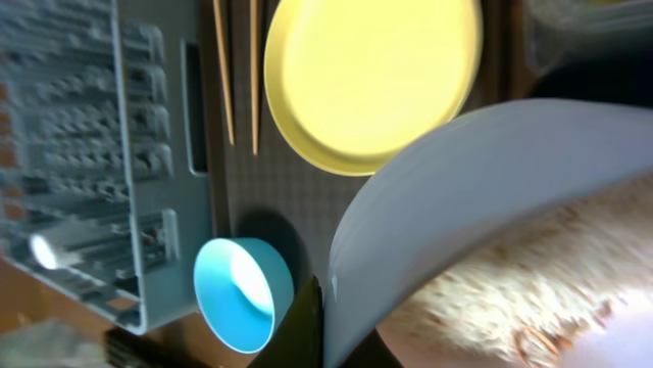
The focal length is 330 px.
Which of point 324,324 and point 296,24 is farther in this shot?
point 296,24

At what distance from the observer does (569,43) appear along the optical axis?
19.8cm

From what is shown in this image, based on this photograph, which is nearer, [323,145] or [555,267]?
[555,267]

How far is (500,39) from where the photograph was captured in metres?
0.220

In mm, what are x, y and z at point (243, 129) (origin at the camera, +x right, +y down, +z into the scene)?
(-88, -58, 362)

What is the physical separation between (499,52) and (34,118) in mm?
768

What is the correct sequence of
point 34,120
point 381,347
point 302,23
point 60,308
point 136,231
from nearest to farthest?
1. point 381,347
2. point 302,23
3. point 136,231
4. point 34,120
5. point 60,308

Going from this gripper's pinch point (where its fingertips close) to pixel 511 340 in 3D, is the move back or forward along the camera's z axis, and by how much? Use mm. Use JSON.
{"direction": "forward", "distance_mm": 32}

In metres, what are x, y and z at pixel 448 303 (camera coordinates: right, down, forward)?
(0.048, 0.046, 0.127)

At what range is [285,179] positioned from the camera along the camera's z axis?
0.338 meters

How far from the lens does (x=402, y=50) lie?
0.841 ft

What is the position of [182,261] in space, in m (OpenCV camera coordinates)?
(-0.159, 0.088, 0.370)

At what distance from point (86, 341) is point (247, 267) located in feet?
2.670

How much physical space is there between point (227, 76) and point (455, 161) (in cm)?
32.9

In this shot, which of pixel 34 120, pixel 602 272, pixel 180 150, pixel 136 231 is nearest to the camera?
pixel 602 272

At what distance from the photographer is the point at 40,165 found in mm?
626

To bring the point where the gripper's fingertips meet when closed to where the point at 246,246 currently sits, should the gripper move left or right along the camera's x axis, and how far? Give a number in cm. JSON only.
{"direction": "left", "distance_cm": 7.5}

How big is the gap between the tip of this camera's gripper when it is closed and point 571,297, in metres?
0.097

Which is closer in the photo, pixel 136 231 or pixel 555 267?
pixel 555 267

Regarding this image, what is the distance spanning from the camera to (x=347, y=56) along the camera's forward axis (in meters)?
0.282

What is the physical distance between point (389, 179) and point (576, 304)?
9.2cm

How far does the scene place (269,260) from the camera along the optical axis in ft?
1.070

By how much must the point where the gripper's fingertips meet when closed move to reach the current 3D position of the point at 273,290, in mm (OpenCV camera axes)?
(-46, 66, 214)

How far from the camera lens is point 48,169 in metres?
0.636

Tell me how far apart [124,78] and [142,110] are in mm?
33

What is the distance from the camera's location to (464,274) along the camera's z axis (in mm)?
126

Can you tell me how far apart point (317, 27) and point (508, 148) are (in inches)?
10.13
